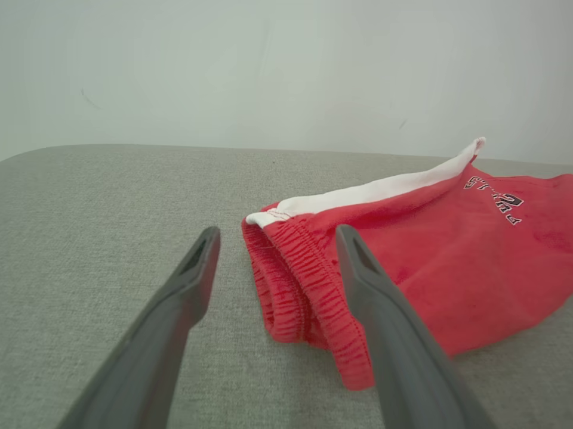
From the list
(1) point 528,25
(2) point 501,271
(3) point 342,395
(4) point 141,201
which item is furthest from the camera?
(1) point 528,25

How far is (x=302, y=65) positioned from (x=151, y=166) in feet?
0.987

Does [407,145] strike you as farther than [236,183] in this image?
Yes

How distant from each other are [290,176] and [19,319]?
0.235 meters

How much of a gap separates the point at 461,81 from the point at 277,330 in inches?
21.46

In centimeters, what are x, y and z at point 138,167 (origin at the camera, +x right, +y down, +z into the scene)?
(-15.9, -5.1, 30.6)

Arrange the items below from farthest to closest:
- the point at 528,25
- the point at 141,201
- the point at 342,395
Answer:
1. the point at 528,25
2. the point at 141,201
3. the point at 342,395

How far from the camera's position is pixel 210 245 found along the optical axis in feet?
0.310

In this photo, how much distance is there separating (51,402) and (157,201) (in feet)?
0.521

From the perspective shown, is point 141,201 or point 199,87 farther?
point 199,87

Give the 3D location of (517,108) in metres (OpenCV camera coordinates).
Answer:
(0.420, -0.194, 0.529)

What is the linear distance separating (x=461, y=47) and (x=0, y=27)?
728mm

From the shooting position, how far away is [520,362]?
15.5 cm

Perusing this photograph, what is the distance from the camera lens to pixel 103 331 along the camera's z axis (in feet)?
0.504

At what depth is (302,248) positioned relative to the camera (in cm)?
14.3

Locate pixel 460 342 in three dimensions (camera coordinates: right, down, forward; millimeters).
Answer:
(87, 64, 150)

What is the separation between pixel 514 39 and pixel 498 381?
554mm

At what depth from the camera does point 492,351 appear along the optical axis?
161mm

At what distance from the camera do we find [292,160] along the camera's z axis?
34.2 centimetres

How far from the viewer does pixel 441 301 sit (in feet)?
0.514

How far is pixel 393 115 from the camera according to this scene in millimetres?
523

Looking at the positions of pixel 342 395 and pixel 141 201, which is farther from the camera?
pixel 141 201

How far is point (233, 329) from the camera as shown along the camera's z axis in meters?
0.160
